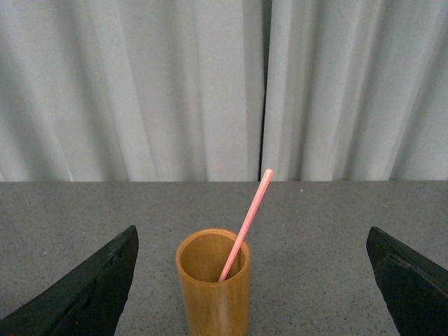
How far forward until the jaws are level with the thin pink chopstick in cm? A rough figure will do.
Answer: 17cm
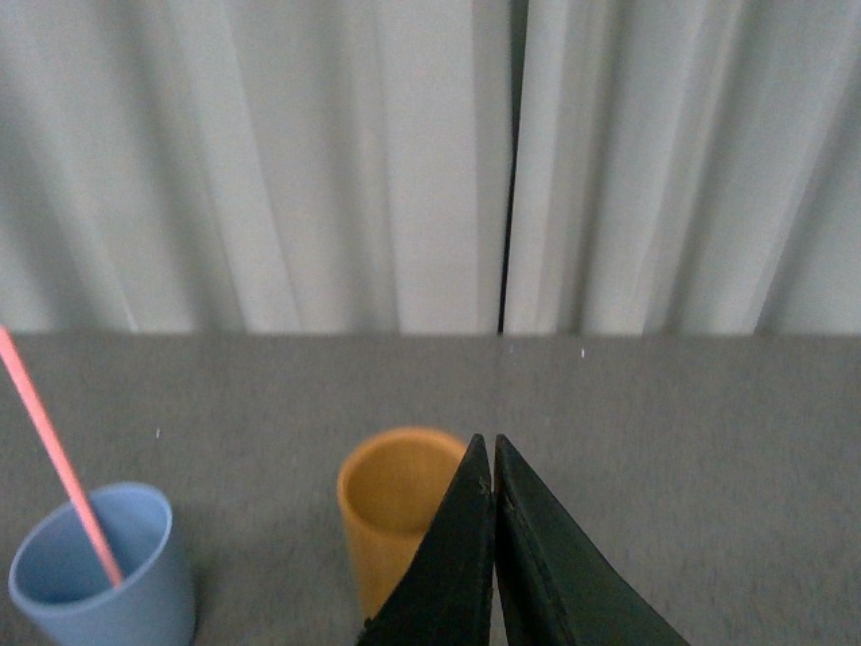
How far forward until the jaws are level with the blue cup in cm? A rough figure will do.
Answer: 12cm
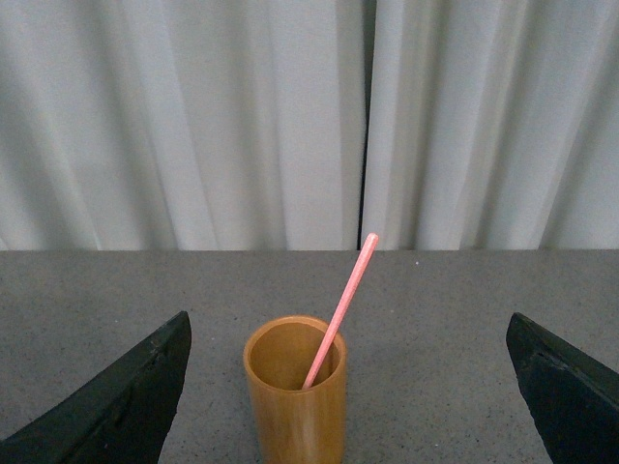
How far forward until the jaws are level with the thin pink chopstick in cm? A rough figure will do.
Answer: 17cm
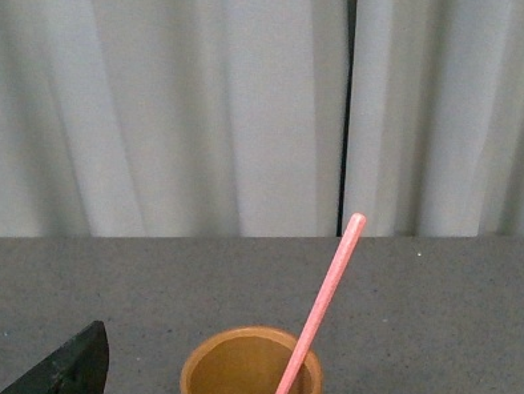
How far forward until the jaws are level with the thin pink chopstick in cm? A rough figure will do.
Answer: 17cm
